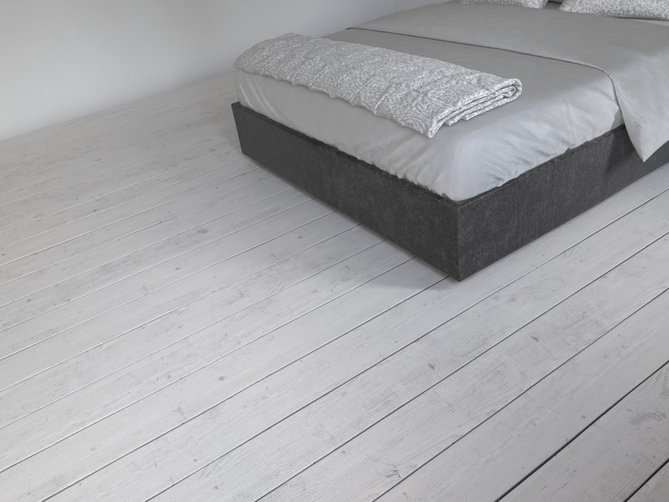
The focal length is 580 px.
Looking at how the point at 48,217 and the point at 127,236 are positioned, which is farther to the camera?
the point at 48,217

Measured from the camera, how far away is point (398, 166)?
196 centimetres

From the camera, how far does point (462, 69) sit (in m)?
2.02

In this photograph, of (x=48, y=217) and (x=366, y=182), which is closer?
(x=366, y=182)

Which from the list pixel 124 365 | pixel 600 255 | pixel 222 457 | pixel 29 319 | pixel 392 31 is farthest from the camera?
pixel 392 31

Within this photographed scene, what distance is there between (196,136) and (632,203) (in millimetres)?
2456

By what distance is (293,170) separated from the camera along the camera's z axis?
8.73 ft

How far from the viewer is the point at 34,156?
3.65 m

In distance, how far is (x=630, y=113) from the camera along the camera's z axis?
2.02 metres

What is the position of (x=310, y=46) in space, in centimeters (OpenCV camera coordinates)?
(-11, -90, 258)

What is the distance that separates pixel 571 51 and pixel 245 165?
1.67 meters

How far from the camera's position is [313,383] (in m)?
1.67

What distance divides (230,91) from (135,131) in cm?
83

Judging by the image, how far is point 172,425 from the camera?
5.26ft

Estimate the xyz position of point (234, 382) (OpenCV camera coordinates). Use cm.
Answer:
(-30, 40, 172)

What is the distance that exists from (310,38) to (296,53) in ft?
0.85

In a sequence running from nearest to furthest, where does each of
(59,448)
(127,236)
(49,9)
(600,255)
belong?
(59,448) → (600,255) → (127,236) → (49,9)

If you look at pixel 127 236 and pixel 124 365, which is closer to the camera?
pixel 124 365

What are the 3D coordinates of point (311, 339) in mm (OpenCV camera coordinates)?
(-73, 286, 1832)

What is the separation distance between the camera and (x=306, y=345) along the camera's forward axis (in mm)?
1812

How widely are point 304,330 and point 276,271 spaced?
1.25 feet

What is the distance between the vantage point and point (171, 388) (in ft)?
5.67

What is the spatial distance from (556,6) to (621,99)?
3.66ft
